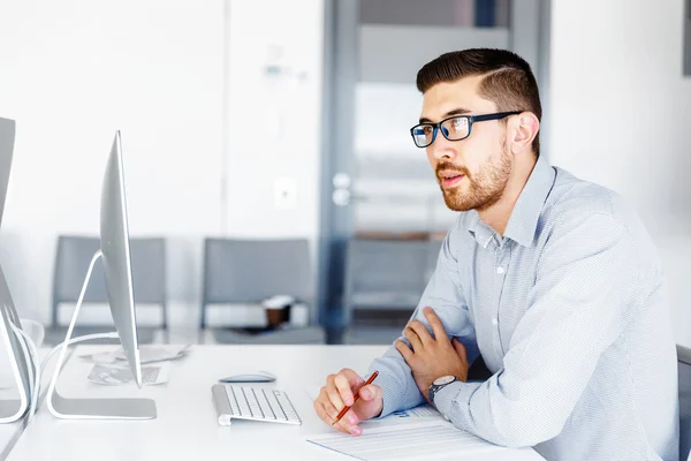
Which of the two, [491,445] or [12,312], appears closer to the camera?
[491,445]

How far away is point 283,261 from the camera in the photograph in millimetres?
4008

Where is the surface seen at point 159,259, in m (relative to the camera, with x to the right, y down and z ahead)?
(-0.93, 0.15, 3.94)

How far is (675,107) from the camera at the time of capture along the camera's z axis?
440 cm

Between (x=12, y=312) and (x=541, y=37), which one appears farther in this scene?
(x=541, y=37)

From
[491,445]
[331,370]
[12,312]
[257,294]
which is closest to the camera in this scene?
[491,445]

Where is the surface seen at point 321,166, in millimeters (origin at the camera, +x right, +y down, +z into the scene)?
(-125, -337, 4145)

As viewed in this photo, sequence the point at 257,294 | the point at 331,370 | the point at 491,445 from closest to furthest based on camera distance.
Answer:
1. the point at 491,445
2. the point at 331,370
3. the point at 257,294

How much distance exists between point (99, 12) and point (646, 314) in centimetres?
333

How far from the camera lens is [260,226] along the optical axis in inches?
162

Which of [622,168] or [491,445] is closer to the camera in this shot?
[491,445]

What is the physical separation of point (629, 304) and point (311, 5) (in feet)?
9.93

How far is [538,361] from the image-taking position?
1.33 meters

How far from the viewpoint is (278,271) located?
13.1 feet

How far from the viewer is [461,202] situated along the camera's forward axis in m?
1.65

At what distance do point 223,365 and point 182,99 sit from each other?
2.43 meters

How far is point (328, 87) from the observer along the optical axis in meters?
4.14

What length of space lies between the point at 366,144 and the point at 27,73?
5.79 ft

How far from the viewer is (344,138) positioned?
4.19m

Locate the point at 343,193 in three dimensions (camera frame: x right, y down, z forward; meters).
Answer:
(-0.01, -0.20, 4.20)

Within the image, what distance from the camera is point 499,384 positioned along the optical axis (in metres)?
1.37

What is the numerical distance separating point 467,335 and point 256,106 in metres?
2.53

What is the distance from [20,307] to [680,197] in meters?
3.60
